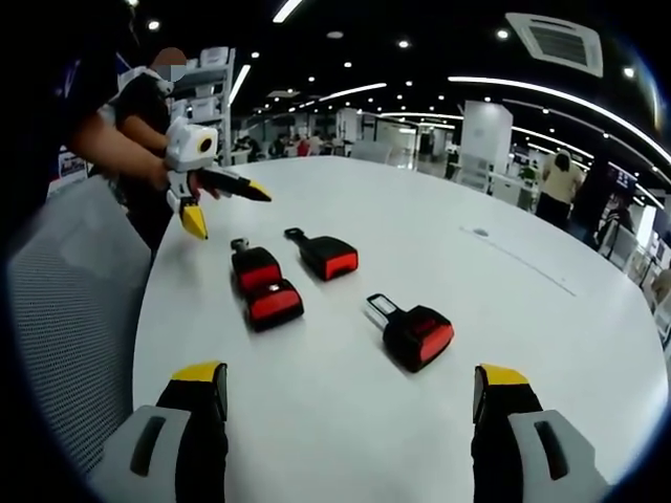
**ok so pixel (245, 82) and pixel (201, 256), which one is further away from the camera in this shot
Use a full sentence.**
Comparing pixel (245, 82) with pixel (201, 256), the object at greater depth is pixel (245, 82).

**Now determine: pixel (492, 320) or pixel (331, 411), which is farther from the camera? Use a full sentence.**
When pixel (492, 320) and pixel (331, 411) are compared by camera distance, the farther is pixel (492, 320).

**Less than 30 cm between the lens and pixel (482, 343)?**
Yep.

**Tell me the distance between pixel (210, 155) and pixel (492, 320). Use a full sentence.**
A straight line from pixel (210, 155) to pixel (492, 320) would be 45.0 cm long.

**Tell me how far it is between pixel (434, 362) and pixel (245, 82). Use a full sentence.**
The segment joining pixel (434, 362) and pixel (245, 82) has a length of 682.0 cm.

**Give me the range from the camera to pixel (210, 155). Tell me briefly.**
The depth at pixel (210, 155) is 27.6 cm.

